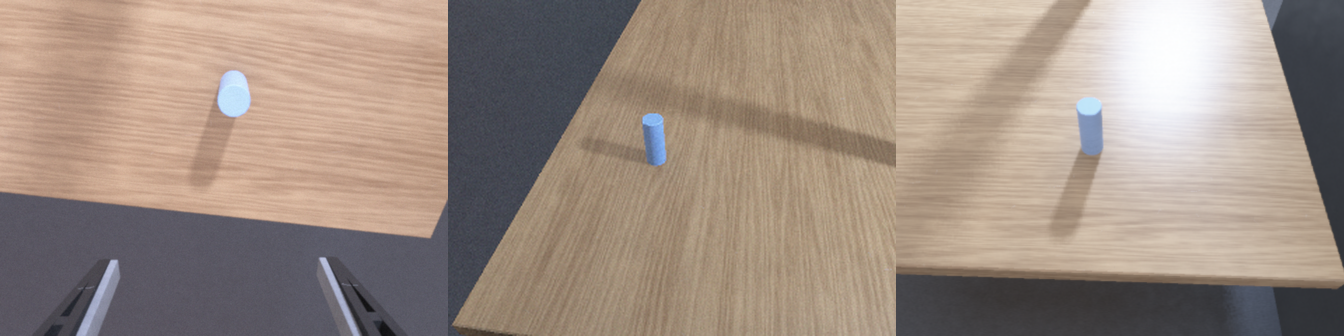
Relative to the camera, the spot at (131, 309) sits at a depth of 1.573 m.
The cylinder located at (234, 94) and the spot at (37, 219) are 1.314 m apart.
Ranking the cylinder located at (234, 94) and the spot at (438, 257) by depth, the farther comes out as the spot at (438, 257).
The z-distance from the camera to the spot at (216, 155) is 0.454 m.
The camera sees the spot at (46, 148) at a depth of 0.455 m.
